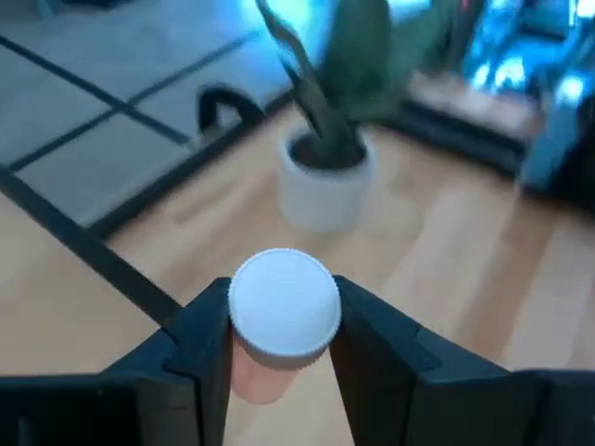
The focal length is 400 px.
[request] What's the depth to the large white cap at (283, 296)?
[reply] Approximately 9.0 centimetres.
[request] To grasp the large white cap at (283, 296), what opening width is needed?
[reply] Approximately 2.4 centimetres.
